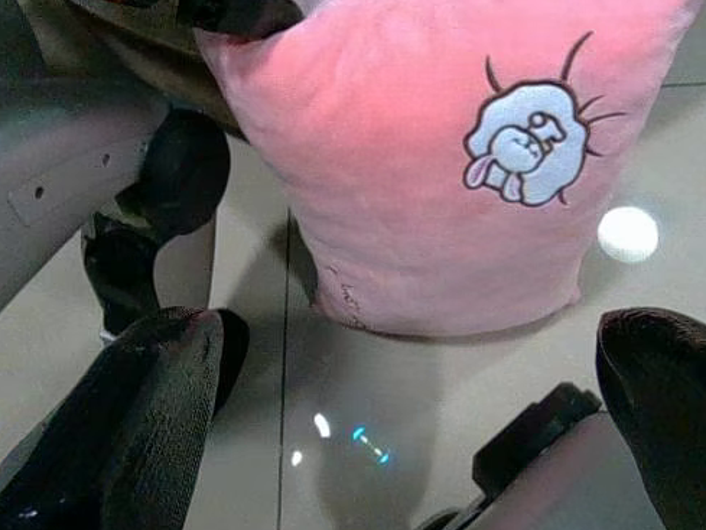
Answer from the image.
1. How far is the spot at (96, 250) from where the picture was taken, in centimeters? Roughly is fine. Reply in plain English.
The spot at (96, 250) is at a depth of 43 cm.
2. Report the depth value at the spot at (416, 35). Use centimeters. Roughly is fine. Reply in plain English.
In camera coordinates, the spot at (416, 35) has a depth of 30 cm.
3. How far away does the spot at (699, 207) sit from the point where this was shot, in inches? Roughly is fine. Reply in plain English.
The distance from the camera to the spot at (699, 207) is 25 in.
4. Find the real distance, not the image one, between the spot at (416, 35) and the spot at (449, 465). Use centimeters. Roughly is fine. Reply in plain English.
The distance of the spot at (416, 35) from the spot at (449, 465) is about 43 cm.
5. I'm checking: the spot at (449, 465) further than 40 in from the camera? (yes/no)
no
